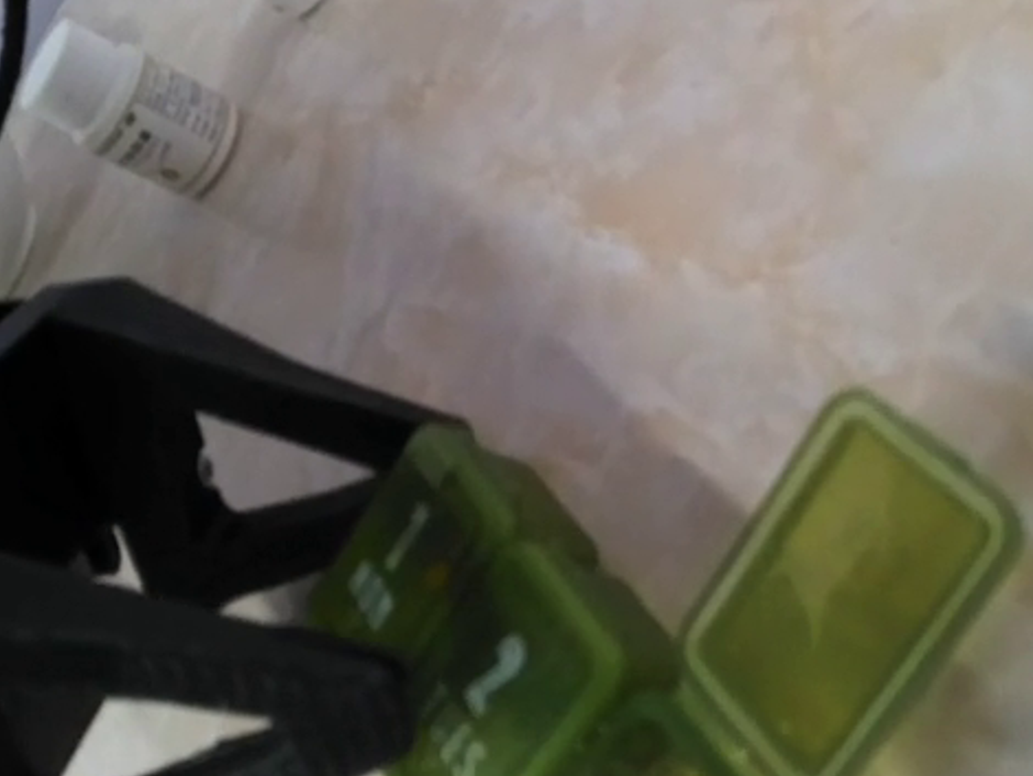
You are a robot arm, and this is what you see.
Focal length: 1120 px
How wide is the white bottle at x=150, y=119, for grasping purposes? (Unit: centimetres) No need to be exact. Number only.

3

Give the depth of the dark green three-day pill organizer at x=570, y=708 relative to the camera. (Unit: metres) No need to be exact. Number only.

0.13

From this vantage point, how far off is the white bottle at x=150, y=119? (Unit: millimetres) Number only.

303

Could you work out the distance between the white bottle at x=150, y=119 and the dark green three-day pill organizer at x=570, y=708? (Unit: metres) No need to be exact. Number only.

0.24

